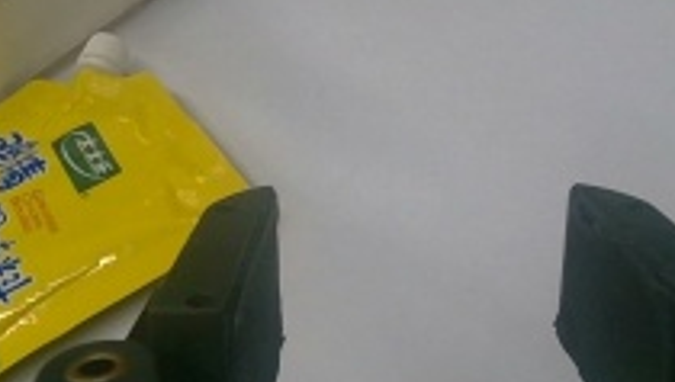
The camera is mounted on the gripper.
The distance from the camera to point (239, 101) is 12 in.
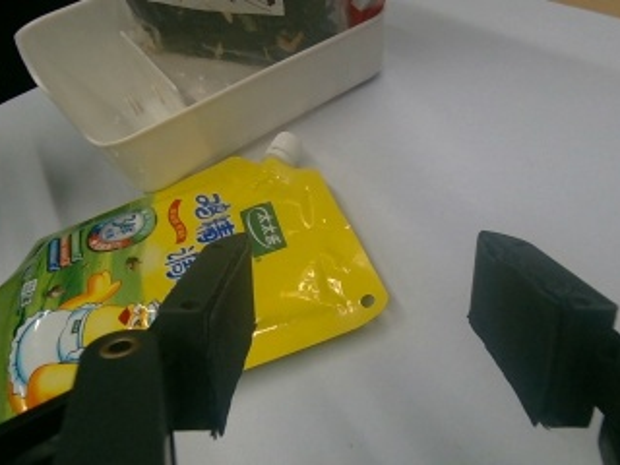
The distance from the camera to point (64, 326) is 8 in.
